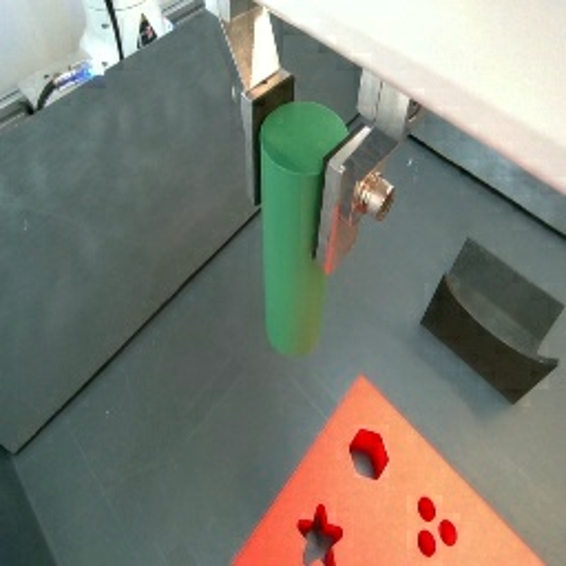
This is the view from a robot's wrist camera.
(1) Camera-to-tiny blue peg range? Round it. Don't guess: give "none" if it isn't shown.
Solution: none
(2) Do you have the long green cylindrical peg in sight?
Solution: Yep
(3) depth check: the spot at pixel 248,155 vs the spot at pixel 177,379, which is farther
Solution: The spot at pixel 177,379
